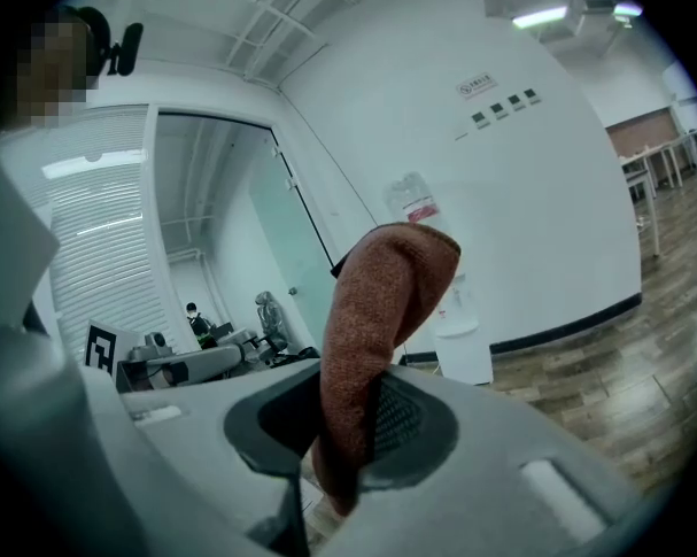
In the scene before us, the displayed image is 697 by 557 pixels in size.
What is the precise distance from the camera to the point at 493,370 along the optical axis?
89.9cm

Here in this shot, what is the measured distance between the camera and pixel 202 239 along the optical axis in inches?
132.52

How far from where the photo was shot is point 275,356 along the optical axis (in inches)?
85.82

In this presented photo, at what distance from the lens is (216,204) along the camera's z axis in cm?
262.9

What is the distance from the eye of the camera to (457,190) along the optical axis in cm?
83.0

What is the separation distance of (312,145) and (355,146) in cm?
41.7

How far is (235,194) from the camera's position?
2.132m

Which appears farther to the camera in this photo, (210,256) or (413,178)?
(210,256)

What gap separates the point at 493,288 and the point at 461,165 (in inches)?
29.47

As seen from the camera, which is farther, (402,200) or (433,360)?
(433,360)

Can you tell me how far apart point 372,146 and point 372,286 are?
128.2 cm

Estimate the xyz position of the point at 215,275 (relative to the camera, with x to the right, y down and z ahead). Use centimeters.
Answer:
(-332.5, -7.1, 369.1)

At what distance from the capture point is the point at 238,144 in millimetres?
1800

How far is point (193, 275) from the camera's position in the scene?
3.218 metres

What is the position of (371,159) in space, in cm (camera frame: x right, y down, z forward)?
(15.9, -80.8, 102.7)

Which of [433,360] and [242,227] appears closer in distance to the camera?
[433,360]

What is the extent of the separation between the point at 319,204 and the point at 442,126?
94.5 cm

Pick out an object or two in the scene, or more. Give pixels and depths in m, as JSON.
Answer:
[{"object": "cloth", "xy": [372, 335], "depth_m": 0.077}]
